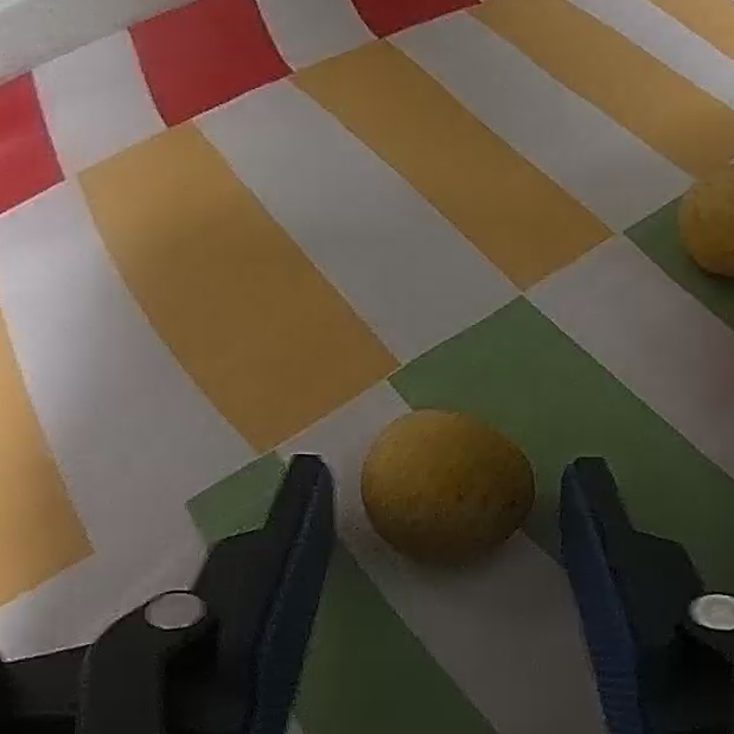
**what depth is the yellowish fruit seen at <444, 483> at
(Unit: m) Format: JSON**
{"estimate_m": 0.109}

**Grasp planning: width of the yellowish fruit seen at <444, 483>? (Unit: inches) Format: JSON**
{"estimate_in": 1.0}

